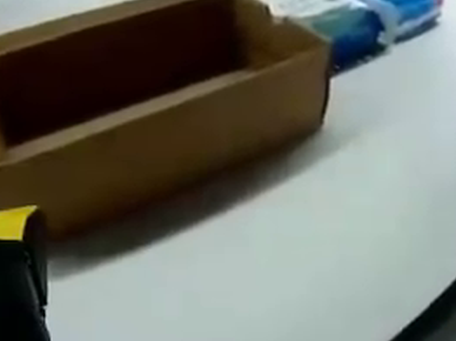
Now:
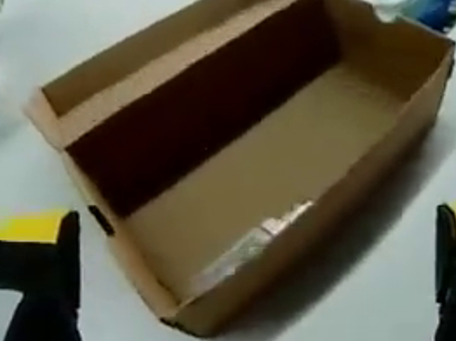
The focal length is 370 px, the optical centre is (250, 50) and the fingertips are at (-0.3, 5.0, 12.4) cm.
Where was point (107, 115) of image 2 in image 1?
[16, 48]
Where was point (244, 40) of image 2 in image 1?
[145, 19]
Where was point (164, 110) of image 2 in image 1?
[67, 63]
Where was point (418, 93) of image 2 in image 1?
[267, 70]
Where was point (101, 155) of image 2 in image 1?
[5, 81]
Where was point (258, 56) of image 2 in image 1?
[157, 38]
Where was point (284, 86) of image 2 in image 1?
[183, 75]
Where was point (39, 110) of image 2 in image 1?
out of view
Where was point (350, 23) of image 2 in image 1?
[254, 29]
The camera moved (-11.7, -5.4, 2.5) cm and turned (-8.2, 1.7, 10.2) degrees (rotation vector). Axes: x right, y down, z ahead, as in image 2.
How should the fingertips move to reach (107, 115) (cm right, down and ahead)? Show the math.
Same point in image 1: (16, 48)
Lens distortion: too large to triangulate
Depth by eye: about 26.8 cm
Right of the camera: about -11.1 cm
Down from the camera: about 5.1 cm
From the fingertips = (right, down, depth) - fingertips = (-11.1, 5.1, 26.8) - (-0.3, 5.0, 12.4) = (-10.8, 0.1, 14.4) cm
Would closing now pinch that exact spot? no
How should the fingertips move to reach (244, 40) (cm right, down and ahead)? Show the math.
Same point in image 1: (145, 19)
Lens distortion: small
Corrected for the turn = (145, 19) rotated by (8.2, -1.7, -10.2) degrees = (122, -15)
Disparity in x = 122 - 244 = -122 px
Pixels from centre = 122 - 250 = -128 px
Depth = (focal length * move right - pixels from centre * move ahead) / disparity = (370 * (-11.7) - (-128) * 2.5) / (-122) = (-4329 - (-320)) / (-122) = -4009 / (-122) = 32.9 cm
Right of the camera = (x - centre x) * depth / focal length = (244 - 250) * 32.9 / 370 = -0.5 cm
Down from the camera = (y - centre y) * depth / focal length = (40 - 50) * 32.9 / 370 = -0.9 cm
From the fingertips = (right, down, depth) - fingertips = (-0.5, -0.9, 32.9) - (-0.3, 5.0, 12.4) = (-0.2, -5.9, 20.5) cm
Would closing now pinch that exact spot? no
